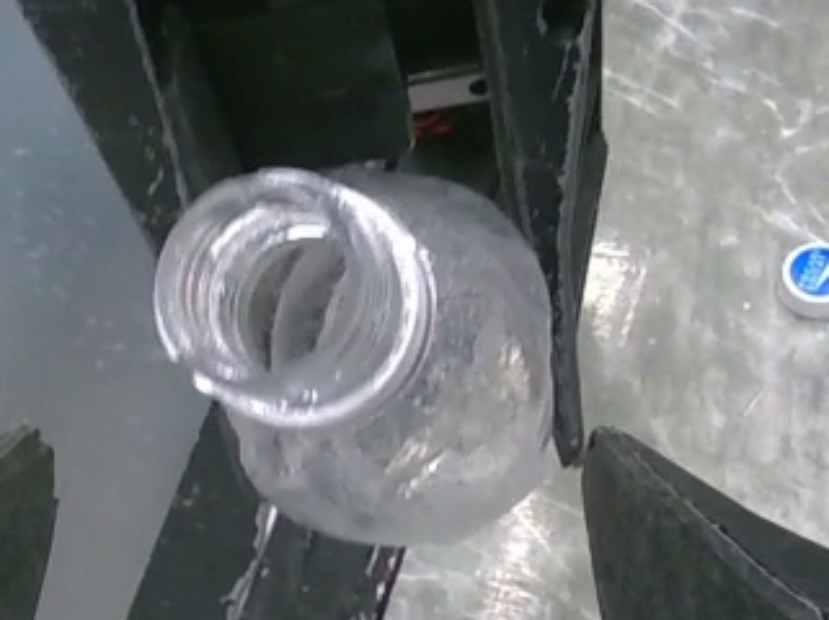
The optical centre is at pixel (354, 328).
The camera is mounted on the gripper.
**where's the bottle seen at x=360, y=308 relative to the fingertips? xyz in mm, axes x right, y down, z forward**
(6, -21, -27)

